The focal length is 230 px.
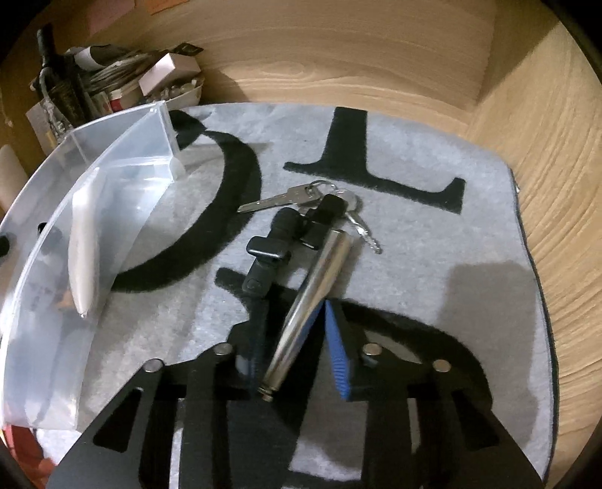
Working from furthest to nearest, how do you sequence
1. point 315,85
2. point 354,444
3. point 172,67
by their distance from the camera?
1. point 315,85
2. point 172,67
3. point 354,444

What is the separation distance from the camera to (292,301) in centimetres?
12.9

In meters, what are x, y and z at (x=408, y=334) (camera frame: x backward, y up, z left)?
(-0.114, -0.047, -0.064)

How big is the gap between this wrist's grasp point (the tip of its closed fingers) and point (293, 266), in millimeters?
29

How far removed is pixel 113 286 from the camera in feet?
0.430

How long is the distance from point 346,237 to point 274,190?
75 mm

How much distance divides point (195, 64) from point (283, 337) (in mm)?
398

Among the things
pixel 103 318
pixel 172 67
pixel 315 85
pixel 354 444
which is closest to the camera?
pixel 354 444

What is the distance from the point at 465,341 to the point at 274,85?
1.257 feet

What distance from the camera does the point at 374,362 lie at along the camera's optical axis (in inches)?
2.74

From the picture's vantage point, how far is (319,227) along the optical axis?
0.148 metres

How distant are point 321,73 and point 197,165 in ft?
0.739

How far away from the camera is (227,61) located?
26.2 centimetres

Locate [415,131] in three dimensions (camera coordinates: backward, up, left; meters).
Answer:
(-0.218, 0.137, -0.139)

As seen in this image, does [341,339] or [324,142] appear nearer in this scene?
[341,339]

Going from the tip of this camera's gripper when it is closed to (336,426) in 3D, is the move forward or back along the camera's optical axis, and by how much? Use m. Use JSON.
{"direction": "back", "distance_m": 0.041}

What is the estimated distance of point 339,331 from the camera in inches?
3.54

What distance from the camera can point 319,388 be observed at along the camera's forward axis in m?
0.101

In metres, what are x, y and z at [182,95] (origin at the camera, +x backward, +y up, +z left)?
(-0.244, 0.216, 0.157)

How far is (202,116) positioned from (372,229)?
265mm

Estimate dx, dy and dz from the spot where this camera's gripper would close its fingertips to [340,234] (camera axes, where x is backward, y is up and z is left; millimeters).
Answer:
(-4, 46, -25)

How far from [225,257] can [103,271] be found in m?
0.108

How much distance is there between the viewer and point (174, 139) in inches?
6.68

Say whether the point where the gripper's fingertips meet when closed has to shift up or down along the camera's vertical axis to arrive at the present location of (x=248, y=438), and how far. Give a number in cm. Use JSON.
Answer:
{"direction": "down", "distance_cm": 5.6}

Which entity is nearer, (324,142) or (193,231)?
(193,231)

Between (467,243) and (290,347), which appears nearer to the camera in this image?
(290,347)

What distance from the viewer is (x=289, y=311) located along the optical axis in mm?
120
